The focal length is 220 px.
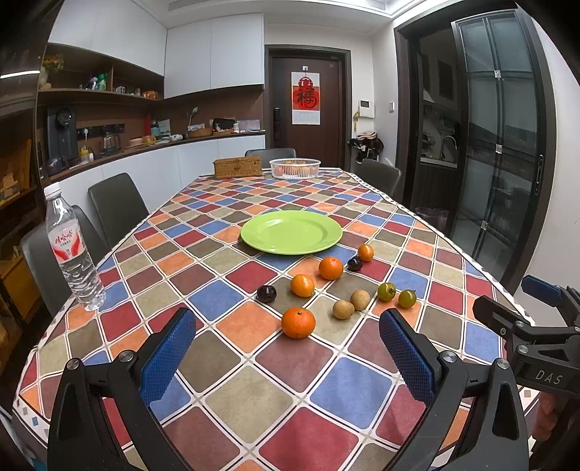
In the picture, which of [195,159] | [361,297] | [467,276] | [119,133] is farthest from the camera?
[195,159]

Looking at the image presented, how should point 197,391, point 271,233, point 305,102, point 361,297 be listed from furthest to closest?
1. point 305,102
2. point 271,233
3. point 361,297
4. point 197,391

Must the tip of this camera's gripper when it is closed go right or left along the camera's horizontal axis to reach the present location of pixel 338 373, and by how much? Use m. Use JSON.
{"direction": "right", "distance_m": 0.056}

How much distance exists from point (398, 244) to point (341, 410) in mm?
396

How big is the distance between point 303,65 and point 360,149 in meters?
1.262

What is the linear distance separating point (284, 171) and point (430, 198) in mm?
1937

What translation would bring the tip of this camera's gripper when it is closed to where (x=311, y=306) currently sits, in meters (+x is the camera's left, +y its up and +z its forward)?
(-0.035, -0.051, 0.179)

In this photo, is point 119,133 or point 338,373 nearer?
point 338,373

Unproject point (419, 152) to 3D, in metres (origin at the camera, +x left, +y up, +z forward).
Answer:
(-1.303, 0.930, 1.785)

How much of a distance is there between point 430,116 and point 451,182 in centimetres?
96.3

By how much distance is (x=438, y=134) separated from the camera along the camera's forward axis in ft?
7.280

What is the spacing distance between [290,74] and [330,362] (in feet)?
9.249

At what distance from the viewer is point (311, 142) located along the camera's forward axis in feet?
8.156

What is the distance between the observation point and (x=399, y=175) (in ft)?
2.549

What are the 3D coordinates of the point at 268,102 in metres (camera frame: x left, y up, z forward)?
(0.207, 1.568, 2.066)

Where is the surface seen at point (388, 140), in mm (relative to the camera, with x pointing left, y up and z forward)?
(-1051, 1107, 1971)

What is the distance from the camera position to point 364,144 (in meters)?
2.114

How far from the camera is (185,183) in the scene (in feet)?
6.857

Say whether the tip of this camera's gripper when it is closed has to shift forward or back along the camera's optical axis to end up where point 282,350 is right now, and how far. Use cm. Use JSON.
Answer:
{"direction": "forward", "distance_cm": 11.3}

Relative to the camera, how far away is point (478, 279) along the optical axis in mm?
334

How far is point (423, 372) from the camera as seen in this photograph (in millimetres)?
61

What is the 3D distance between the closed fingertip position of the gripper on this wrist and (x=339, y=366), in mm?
146

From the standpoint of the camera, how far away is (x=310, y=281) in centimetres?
32.4

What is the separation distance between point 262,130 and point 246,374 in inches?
94.42

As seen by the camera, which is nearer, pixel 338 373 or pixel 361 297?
pixel 338 373

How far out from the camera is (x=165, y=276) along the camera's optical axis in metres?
0.371

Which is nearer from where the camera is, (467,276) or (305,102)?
(467,276)
